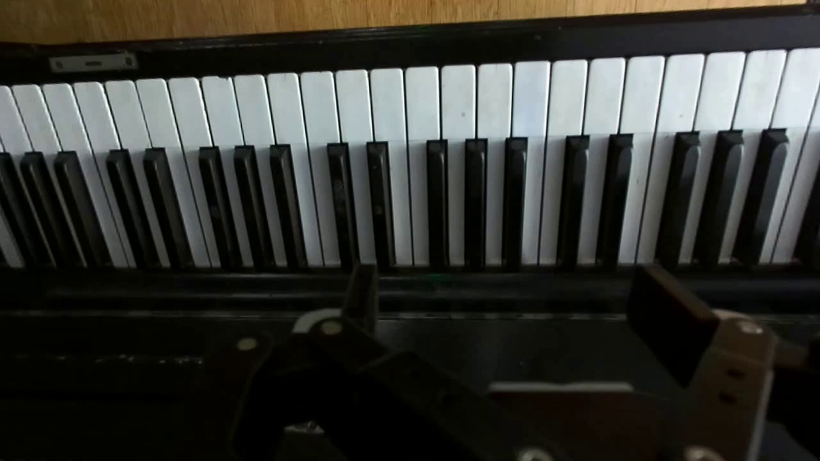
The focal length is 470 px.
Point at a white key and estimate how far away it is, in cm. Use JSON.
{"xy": [567, 84], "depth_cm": 30.4}
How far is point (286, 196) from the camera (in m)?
0.34
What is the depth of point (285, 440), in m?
0.26
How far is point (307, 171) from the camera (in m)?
0.34
